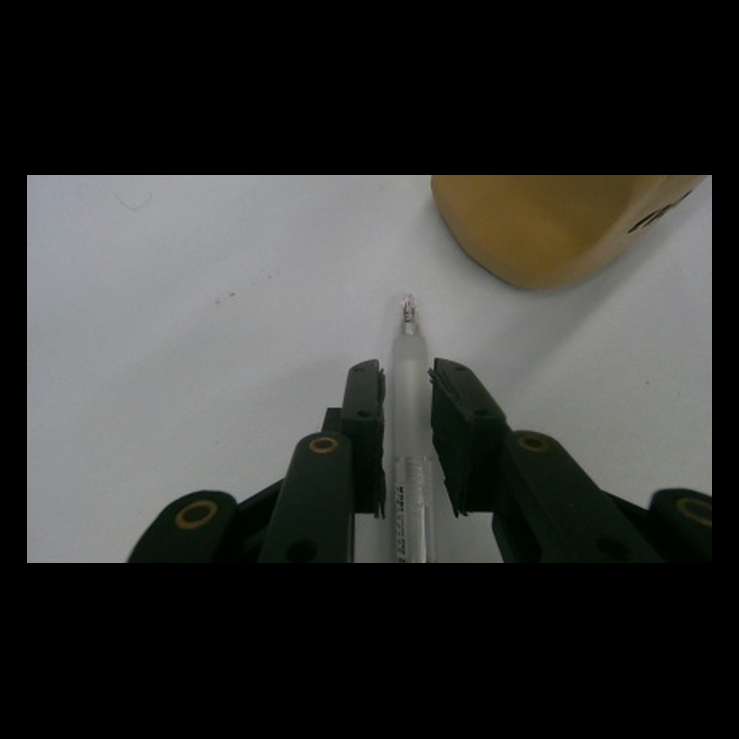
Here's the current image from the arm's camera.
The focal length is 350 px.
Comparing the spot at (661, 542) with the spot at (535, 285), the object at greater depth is the spot at (535, 285).
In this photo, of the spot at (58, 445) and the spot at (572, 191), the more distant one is the spot at (58, 445).
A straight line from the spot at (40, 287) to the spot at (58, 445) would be 6 cm long.
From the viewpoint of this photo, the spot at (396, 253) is 13 cm away.
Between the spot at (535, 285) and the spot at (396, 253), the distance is 5 cm.
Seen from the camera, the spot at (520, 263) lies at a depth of 11 cm.
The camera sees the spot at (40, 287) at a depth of 13 cm.
